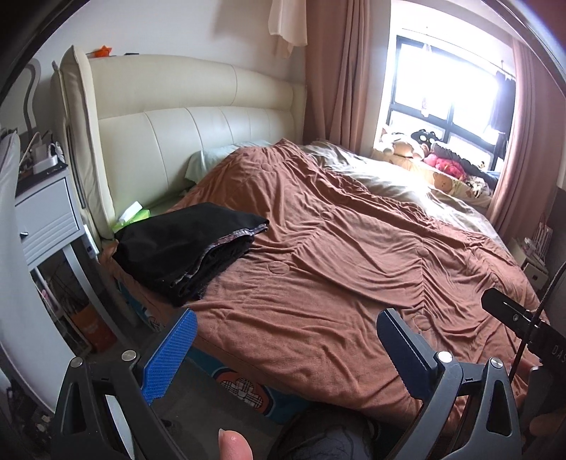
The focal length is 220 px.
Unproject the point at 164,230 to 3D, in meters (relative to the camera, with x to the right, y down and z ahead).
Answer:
(-0.260, -0.030, 0.422)

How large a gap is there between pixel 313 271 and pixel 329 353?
0.737ft

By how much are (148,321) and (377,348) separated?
59.4 centimetres

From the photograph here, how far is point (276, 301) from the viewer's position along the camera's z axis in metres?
0.449

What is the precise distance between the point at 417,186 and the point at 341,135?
2.531ft

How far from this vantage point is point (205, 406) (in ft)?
1.994

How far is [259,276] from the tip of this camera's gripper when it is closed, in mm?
385

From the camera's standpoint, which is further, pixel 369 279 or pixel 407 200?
pixel 407 200

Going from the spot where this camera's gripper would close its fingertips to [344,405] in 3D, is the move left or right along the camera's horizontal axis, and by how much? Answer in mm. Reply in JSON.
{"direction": "right", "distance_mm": 101}

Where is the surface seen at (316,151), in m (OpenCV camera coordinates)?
(0.214, -0.596, 1.301)

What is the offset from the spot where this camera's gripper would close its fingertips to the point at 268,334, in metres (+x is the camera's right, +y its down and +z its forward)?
(-0.027, 0.129, 0.241)

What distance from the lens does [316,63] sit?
1.287 metres

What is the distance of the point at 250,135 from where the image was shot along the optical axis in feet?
3.710

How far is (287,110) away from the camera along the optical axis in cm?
150.8

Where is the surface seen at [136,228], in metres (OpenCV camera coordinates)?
(-0.330, -0.035, 0.407)

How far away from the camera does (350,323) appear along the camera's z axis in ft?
1.361

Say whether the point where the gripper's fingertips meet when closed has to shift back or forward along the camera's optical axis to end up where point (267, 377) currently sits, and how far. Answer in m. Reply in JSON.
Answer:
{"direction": "forward", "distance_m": 0.183}

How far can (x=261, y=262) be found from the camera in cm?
55.5

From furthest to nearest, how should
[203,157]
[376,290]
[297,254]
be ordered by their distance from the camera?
1. [203,157]
2. [297,254]
3. [376,290]

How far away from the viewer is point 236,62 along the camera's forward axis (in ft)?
2.951

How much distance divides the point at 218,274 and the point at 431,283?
60.8 centimetres

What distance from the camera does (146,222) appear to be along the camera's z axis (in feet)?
1.439

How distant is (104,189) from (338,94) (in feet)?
5.491

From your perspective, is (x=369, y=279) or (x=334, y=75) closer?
(x=369, y=279)

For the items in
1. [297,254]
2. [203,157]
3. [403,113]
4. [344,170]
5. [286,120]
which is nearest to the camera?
[297,254]

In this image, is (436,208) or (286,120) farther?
(286,120)

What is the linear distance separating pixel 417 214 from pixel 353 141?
95.9cm
